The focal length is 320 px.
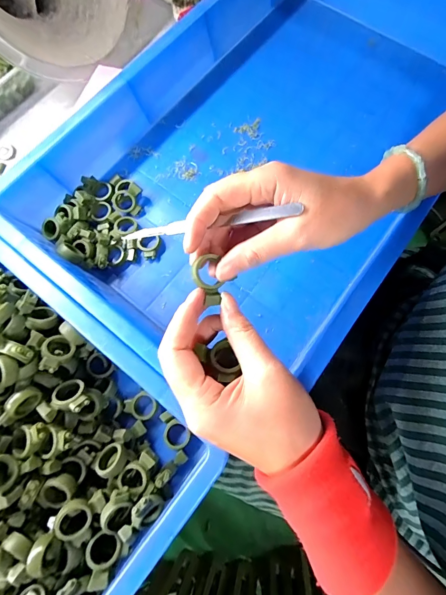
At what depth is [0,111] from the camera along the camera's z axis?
1.552ft

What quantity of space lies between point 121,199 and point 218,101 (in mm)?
195

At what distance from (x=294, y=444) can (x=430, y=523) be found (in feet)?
0.596

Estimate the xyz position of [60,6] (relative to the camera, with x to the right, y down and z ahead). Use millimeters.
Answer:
(-232, -427, 468)

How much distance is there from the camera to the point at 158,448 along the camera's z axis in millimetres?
349

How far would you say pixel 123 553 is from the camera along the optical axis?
12.22 inches

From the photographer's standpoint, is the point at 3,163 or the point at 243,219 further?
the point at 3,163

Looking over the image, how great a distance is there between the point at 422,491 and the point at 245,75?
0.538 metres

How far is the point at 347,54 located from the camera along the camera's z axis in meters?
0.411

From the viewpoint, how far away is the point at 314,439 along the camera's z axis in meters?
0.204

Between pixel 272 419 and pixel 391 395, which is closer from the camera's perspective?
pixel 272 419

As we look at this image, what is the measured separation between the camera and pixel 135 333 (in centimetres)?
30.7

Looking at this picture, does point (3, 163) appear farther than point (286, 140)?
Yes

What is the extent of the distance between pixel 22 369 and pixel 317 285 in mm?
293

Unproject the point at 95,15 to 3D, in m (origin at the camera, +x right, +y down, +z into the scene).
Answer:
(-0.179, -0.407, 0.455)

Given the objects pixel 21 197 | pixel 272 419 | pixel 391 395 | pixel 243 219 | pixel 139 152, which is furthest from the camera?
pixel 139 152

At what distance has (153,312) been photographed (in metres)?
0.383

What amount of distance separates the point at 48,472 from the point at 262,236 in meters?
0.267

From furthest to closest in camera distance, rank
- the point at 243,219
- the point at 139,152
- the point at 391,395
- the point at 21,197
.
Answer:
the point at 139,152
the point at 21,197
the point at 391,395
the point at 243,219

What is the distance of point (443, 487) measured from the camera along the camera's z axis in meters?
0.267

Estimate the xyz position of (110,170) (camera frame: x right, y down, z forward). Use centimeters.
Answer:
(-14.2, -17.0, 43.3)

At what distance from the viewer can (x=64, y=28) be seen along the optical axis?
1.523ft

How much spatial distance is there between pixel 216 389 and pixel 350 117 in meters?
0.401
